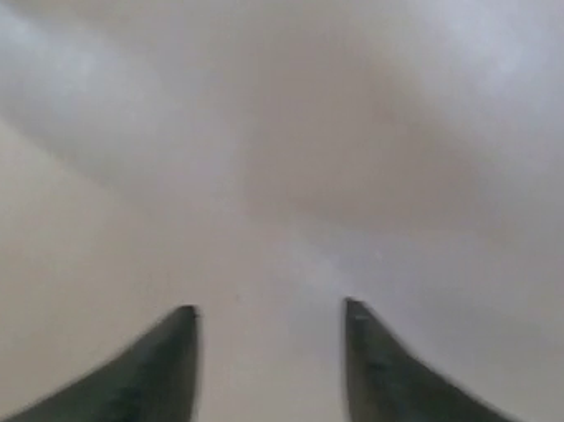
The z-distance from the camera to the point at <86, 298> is 210 mm.
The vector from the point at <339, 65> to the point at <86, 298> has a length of 108 mm.
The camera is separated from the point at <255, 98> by 183 mm.
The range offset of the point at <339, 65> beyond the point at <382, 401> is 89 mm.
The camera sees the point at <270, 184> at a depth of 190 mm.
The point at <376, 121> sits 181 mm from the camera.
